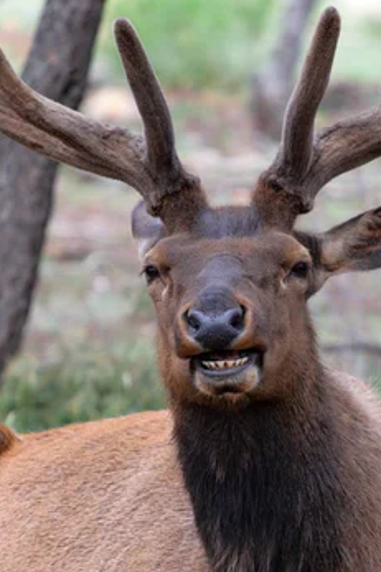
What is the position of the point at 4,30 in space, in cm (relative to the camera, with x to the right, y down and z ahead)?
(-234, -321, 3875)

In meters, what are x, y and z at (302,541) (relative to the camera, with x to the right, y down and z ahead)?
(0.36, 0.83, 9.99)

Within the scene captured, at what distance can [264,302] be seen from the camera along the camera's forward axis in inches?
379

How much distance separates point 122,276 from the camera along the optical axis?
25451 millimetres

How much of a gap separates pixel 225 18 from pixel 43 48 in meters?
21.2

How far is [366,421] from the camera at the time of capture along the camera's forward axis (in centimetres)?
1113

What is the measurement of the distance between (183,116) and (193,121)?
312 mm

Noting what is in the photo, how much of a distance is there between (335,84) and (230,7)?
11.9 ft

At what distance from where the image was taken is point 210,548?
10.3 meters

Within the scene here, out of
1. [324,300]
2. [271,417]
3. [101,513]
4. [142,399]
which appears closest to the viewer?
[271,417]

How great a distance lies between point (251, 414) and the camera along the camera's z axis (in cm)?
983

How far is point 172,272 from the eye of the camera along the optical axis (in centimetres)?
1000

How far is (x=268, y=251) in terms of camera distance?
9.93 meters

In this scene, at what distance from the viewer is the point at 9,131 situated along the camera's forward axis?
11.2 m

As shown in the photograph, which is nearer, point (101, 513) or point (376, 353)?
point (101, 513)

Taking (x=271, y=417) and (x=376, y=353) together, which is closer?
(x=271, y=417)

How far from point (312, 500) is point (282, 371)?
1.68 feet

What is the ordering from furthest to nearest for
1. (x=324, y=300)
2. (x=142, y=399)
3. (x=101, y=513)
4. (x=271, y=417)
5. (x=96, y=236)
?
(x=96, y=236) > (x=324, y=300) > (x=142, y=399) > (x=101, y=513) > (x=271, y=417)

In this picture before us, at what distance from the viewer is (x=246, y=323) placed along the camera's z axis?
922cm

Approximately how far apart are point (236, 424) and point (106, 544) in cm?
206

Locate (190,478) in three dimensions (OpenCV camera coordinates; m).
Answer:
(0.00, 0.64, 10.27)

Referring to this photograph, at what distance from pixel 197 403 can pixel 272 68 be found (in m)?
21.3

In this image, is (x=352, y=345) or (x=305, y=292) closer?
(x=305, y=292)
